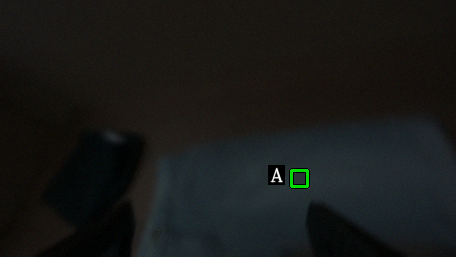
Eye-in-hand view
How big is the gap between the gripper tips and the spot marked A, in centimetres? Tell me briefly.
The gap is 34.2cm.
